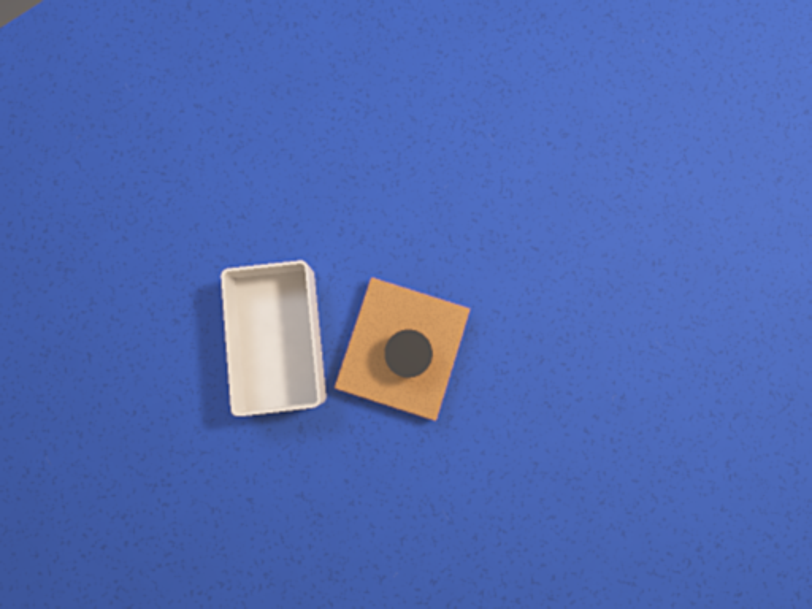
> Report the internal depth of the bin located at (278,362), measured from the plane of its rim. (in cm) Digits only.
3.4
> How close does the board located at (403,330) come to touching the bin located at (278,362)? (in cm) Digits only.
1.1
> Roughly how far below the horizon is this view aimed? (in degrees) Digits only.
83
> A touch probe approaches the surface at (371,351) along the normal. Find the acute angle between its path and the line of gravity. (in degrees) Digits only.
0
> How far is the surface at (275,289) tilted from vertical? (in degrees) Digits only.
90
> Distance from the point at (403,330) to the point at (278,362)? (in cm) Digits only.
12.8
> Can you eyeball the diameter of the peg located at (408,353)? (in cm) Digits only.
4.4
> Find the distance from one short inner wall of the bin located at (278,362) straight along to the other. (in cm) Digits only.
12.8
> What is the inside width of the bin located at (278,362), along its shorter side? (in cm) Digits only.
7.4
